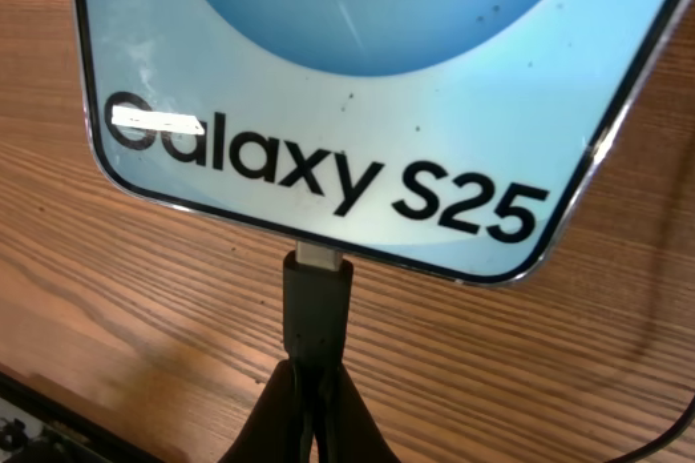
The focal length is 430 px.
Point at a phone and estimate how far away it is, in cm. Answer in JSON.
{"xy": [383, 119], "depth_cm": 5.6}
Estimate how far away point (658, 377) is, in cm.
22.1
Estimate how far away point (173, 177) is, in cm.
6.8
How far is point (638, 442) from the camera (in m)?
0.228
